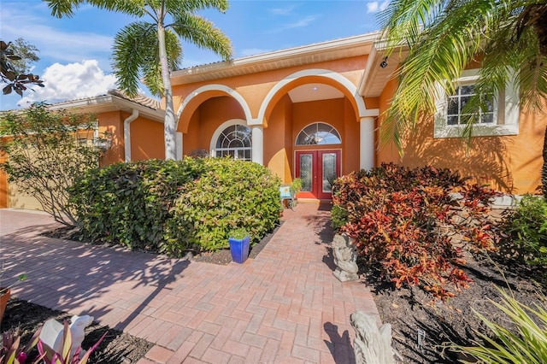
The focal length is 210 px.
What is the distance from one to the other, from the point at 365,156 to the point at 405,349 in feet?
20.0

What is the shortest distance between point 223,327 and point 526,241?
4710 millimetres

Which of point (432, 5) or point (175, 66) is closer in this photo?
point (432, 5)

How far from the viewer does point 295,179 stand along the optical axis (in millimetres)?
11430

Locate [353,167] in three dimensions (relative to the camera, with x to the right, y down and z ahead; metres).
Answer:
(3.91, -0.73, 10.30)

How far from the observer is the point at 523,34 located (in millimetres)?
3426

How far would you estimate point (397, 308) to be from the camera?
294 cm

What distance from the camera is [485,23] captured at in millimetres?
2877

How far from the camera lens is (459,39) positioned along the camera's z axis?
9.01ft

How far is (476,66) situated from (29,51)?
1174cm

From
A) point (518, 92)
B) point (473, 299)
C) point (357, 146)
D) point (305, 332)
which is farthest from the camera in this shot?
point (357, 146)

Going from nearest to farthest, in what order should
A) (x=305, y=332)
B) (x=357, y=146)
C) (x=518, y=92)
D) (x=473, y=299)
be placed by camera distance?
(x=305, y=332), (x=473, y=299), (x=518, y=92), (x=357, y=146)

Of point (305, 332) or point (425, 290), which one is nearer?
point (305, 332)

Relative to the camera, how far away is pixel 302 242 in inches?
221

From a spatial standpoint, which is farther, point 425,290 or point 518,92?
point 518,92

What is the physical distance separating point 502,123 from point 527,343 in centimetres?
521

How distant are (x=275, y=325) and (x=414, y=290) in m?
2.22

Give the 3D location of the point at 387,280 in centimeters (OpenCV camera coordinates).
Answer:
(194, 168, 358)

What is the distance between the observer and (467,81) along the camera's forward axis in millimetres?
4969

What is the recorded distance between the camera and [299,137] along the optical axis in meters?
11.7

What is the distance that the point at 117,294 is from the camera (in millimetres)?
3309

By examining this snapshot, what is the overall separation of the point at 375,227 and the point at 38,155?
9.57 metres

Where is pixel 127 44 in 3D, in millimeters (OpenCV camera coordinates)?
(-5500, -5177, 7941)
